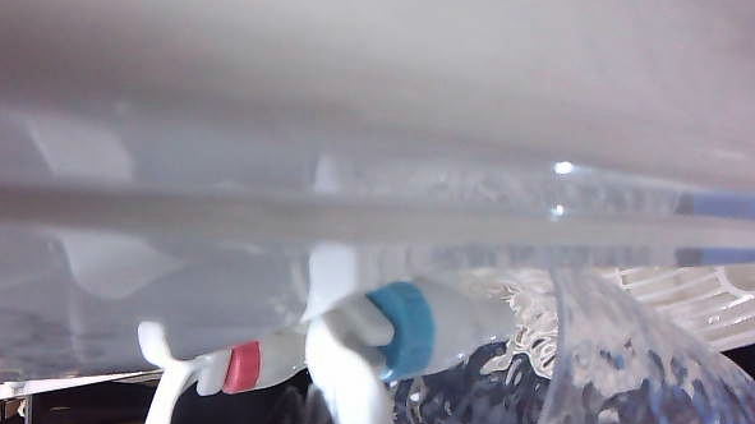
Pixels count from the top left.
Is the red-banded tap at column 242, row 367 found on the right side of the jaws from the camera's view? no
How far ahead of the fingertips is the red-banded tap at column 242, row 367, measured along the gripper's pointing direction? 3.5 inches
